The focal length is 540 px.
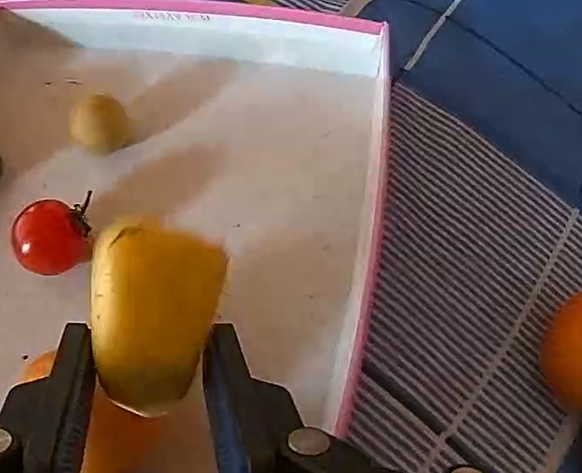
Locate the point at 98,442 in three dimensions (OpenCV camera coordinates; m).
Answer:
(-0.048, 0.055, 0.127)

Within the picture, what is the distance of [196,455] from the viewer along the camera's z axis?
6.09 inches

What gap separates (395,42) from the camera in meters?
0.234

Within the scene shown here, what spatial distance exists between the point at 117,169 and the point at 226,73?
6.4 centimetres

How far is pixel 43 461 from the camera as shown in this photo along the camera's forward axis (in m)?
0.071

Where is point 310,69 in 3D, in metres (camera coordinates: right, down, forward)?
(0.010, -0.069, 0.218)

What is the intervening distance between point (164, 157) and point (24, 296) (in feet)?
0.250

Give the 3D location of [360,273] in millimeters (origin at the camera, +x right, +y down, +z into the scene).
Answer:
(21, 11, 159)

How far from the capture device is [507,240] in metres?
0.196

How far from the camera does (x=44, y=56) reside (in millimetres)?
229

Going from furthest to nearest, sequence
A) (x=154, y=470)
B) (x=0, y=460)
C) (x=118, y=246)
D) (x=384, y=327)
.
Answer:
(x=384, y=327)
(x=154, y=470)
(x=118, y=246)
(x=0, y=460)

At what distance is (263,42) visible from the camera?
0.213 meters

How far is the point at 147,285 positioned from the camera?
0.101 metres

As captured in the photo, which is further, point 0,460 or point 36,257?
point 36,257

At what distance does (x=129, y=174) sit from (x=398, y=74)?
0.124 metres

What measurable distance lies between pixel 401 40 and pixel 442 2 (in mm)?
41

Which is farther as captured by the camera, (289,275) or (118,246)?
(289,275)

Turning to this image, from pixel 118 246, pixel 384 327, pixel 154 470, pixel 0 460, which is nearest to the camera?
pixel 0 460

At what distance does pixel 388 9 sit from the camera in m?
0.245

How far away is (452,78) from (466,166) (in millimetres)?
45

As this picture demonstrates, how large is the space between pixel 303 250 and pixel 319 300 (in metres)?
0.019

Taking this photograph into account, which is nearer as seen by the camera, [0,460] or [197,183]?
[0,460]

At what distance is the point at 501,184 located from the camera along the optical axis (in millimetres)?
205
